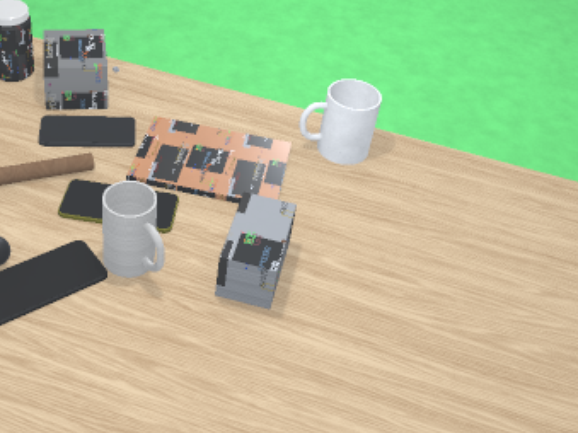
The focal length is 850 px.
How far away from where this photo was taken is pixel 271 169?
4.054 ft

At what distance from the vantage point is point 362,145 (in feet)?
4.157

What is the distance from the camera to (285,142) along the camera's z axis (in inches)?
50.68

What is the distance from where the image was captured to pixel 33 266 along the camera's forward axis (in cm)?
103.8

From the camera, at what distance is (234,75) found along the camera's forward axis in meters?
2.789

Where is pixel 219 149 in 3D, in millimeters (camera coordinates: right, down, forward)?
(-105, -101, 1254)

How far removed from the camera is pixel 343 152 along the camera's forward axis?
1.268 meters

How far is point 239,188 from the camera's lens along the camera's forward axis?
1.196 metres

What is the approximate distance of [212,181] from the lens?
3.933 feet
